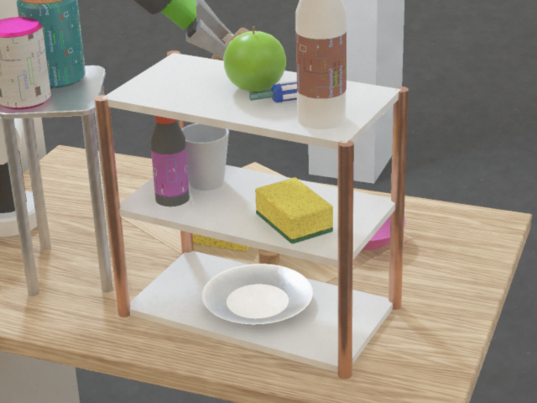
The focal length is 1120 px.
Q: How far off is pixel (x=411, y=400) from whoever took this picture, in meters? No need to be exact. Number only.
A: 1.4
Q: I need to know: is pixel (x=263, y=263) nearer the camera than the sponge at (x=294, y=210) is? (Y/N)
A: N
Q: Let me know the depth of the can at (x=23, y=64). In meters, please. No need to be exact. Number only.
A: 1.5
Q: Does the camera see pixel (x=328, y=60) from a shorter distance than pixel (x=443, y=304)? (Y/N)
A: Y
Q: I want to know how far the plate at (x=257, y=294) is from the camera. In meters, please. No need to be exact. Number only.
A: 1.6
